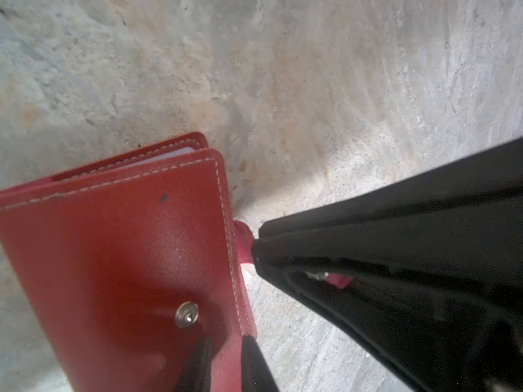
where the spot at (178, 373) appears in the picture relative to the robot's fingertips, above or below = below
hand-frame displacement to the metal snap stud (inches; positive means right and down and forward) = [-0.5, -0.5, +0.2]
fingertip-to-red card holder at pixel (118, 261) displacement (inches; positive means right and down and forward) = [-1.3, -1.4, +0.2]
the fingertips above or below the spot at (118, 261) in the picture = below
